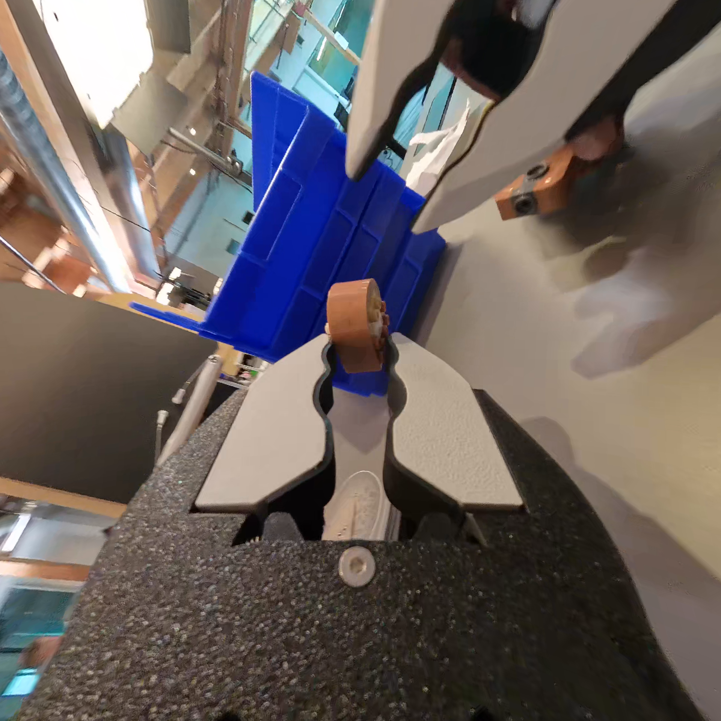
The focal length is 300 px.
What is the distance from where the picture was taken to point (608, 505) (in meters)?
0.127

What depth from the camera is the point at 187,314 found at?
0.673 m

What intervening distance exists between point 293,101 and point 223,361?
41.6 cm

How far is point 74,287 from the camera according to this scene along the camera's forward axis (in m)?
4.497

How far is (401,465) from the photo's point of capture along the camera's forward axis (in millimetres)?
71

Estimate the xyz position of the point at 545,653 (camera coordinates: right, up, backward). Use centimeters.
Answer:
(2.5, -4.0, -4.1)

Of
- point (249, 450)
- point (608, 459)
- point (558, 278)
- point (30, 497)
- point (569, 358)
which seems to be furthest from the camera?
point (30, 497)

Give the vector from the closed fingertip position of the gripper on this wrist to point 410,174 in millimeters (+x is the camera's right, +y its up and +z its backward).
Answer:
(86, 308, -373)

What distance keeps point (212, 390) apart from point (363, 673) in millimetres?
557

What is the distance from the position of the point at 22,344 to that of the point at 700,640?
0.782 metres

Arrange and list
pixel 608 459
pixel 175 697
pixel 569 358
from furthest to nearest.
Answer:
pixel 569 358
pixel 608 459
pixel 175 697

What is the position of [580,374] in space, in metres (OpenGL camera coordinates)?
(0.115, -0.007, -0.158)

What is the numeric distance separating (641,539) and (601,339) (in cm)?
9.1

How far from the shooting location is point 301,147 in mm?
245

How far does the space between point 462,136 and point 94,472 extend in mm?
721

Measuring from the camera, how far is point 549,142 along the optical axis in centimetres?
9.9

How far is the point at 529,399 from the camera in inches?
6.93

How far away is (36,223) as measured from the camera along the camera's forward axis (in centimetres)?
347.4

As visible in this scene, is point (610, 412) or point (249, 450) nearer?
point (249, 450)

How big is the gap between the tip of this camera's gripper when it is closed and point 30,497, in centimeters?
58.1

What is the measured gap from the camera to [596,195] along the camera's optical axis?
0.195 metres

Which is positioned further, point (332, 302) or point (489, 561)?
point (332, 302)

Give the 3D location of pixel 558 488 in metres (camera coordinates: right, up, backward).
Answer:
(0.043, -0.028, -0.066)

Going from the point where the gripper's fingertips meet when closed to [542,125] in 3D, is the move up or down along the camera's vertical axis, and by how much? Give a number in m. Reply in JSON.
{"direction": "up", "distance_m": 0.066}

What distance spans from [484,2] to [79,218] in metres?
4.280

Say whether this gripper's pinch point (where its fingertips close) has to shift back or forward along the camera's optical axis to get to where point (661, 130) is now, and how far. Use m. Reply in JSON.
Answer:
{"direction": "forward", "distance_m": 0.031}

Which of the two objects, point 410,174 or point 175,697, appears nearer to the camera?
point 175,697
